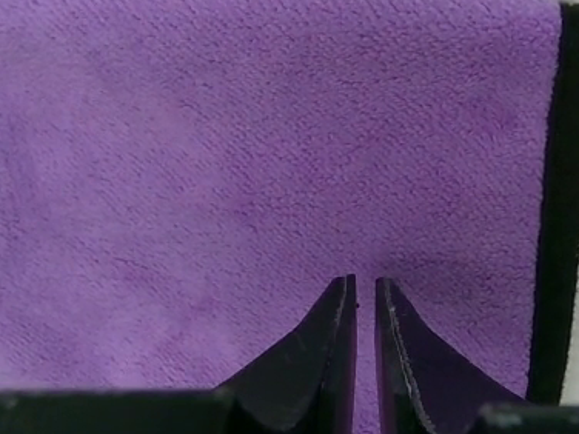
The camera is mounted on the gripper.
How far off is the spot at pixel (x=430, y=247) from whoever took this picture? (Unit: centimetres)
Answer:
The camera is 15.6 cm from the spot at pixel (x=430, y=247).
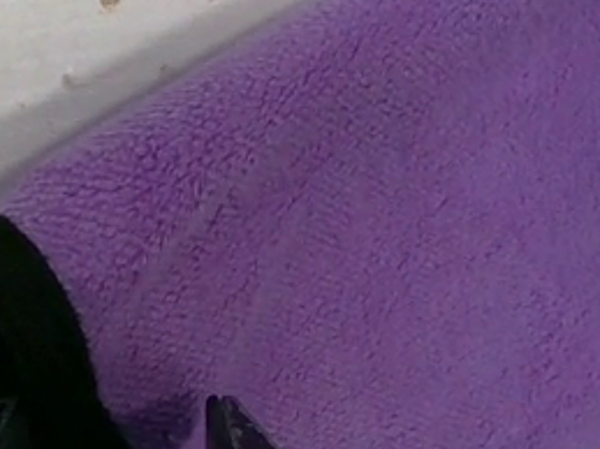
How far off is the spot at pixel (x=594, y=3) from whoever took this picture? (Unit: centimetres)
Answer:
The camera is 20.5 cm from the spot at pixel (x=594, y=3).
